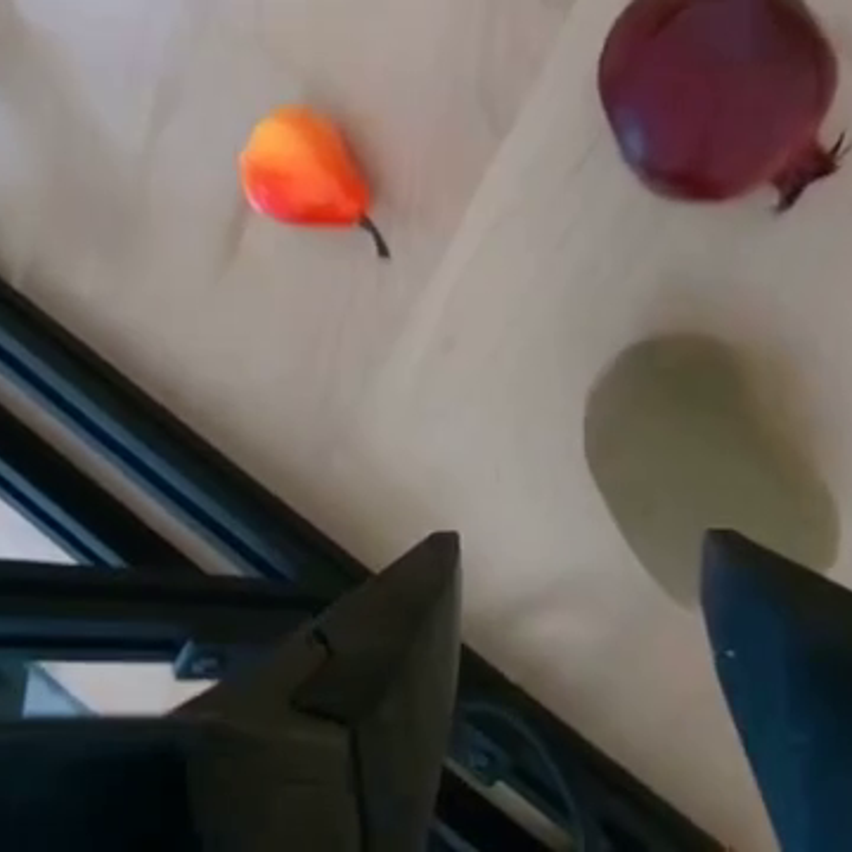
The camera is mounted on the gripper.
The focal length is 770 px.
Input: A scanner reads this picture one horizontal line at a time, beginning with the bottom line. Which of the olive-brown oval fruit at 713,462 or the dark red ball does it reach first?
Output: the olive-brown oval fruit
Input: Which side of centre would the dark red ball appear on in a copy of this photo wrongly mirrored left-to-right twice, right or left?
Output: right
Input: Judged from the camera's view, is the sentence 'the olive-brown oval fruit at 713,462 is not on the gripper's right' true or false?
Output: false
